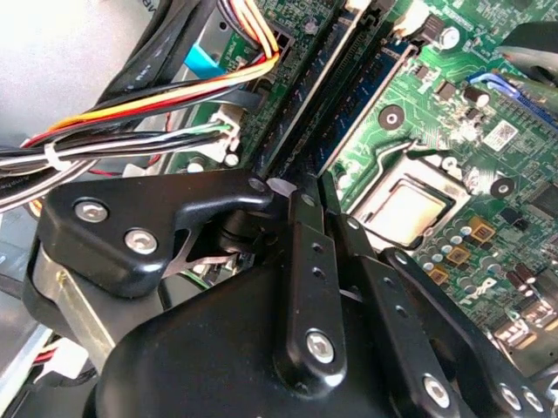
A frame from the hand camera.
Query: Verify: the spot at column 521, row 187 has smaller depth from the camera than the spot at column 69, row 25. Reply YES or NO.
Result: NO
Query: What distance separates the spot at column 285, row 53 from the camera? Use centimeters.
Result: approximately 14.1cm
Query: Guess how far the spot at column 86, row 41 is from the lens. Use centimeters.
Result: approximately 15.9cm
Query: Tell me the distance between the camera and the spot at column 130, row 231. Use centimeters.
Result: approximately 7.6cm
